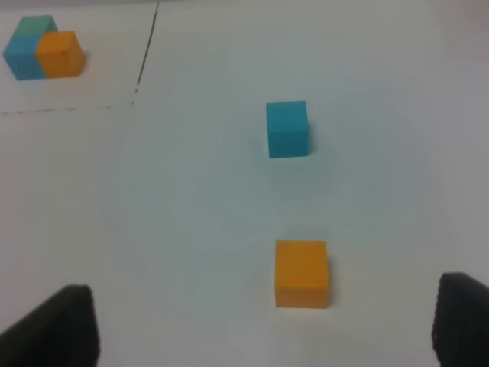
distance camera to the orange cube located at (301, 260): 13.9in.
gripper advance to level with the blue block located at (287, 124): 13.2in.
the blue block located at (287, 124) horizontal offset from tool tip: 1.9in right.
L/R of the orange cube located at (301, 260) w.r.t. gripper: Right.
